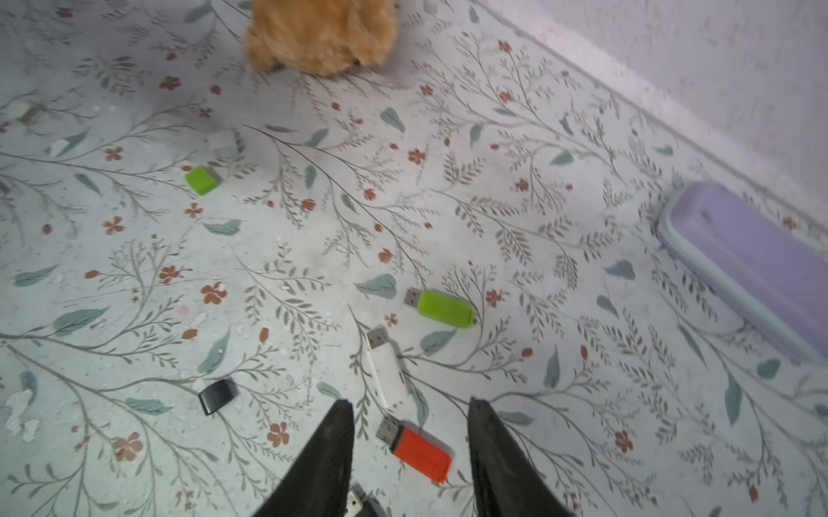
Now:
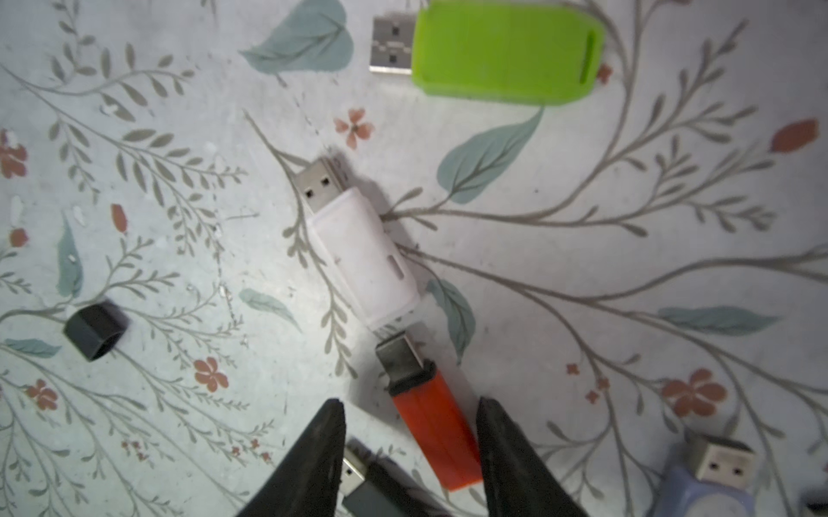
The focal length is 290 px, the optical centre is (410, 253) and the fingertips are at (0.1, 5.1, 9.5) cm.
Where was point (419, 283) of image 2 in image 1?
[408, 388]
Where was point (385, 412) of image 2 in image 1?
[378, 464]
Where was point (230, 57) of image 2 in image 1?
[349, 283]
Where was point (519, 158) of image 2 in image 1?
[449, 343]
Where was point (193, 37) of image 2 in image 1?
[335, 273]
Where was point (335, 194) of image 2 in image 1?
[381, 343]
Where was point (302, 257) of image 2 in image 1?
[356, 369]
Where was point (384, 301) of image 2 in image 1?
[394, 393]
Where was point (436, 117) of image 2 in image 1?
[422, 323]
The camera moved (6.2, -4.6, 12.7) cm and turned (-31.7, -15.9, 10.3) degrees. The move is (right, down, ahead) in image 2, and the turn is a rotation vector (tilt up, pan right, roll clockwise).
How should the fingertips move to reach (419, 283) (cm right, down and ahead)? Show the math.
Match in image 1: (408, 388)
Lens distortion: small
Without the rotation = (408, 388) rotated by (31.7, 15.9, -10.3) degrees = (498, 211)
Disparity in x = 498 − 419 = 79 px
Pixels from centre = 498 − 410 = 88 px
Depth = (focal length × move right − pixels from centre × move ahead) ÷ disparity = (290 × 6.2 − 88 × 12.7) ÷ 79 = (1798 − 1117.6) ÷ 79 = 680.4 ÷ 79 = 8.6 cm
Right of the camera = (x − centre x) × depth ÷ focal length = (419 − 410) × 8.6 ÷ 290 = 0.3 cm
Down from the camera = (y − centre y) × depth ÷ focal length = (283 − 253) × 8.6 ÷ 290 = 0.9 cm
From the fingertips = (right, down, depth) − fingertips = (0.3, 0.9, 8.6) − (0.1, 5.1, 9.5) = (0.2, -4.2, -0.9) cm
Would closing now pinch that exact spot? no
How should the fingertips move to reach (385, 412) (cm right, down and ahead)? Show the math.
Match in image 1: (378, 464)
Lens distortion: small
Without the rotation = (378, 464) rotated by (31.7, 15.9, -10.3) degrees = (478, 272)
Disparity in y = 272 − 412 = -140 px
Pixels from centre = 272 − 253 = 19 px
Depth = (focal length × move down − pixels from centre × move ahead) ÷ disparity = (290 × (-4.6) − 19 × 12.7) ÷ (-140) = (-1334 − 241.3) ÷ (-140) = -1575.3 ÷ (-140) = 11.3 cm
Right of the camera ≈ -1.0 cm
Down from the camera ≈ 5.8 cm
From the fingertips = (right, down, depth) − fingertips = (-1.0, 5.8, 11.3) − (0.1, 5.1, 9.5) = (-1.1, 0.7, 1.8) cm
Would closing now pinch that exact spot? maybe
